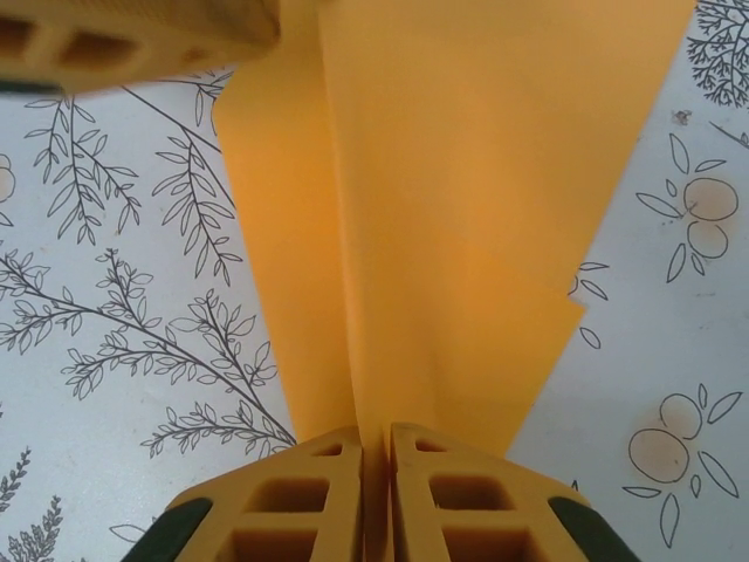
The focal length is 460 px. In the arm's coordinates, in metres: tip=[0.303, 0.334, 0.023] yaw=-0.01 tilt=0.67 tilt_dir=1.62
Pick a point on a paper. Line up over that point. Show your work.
Paper: at (468, 210)
Where the gripper would land: (380, 442)
Offset right in the picture ~ 0.020 m
Offset up in the picture ~ 0.052 m
Picture right, in the arm's axes = (cos(yaw), sin(yaw)) = (cos(-0.01), sin(-0.01)) = (1.000, -0.010)
Picture up, in the arm's axes = (-sin(yaw), cos(yaw)) = (0.010, 1.000)
Move = offset right * picture right + offset up * picture up = 0.020 * (1.000, -0.010) + 0.052 * (0.010, 1.000) = (0.021, 0.052) m
Goal = tip + move = (0.303, 0.334) + (0.021, 0.052) = (0.324, 0.386) m
Length of the move = sqrt(0.021**2 + 0.052**2) = 0.056 m
Lined up before the move (within 0.02 m)? 0.056 >= 0.02, so no
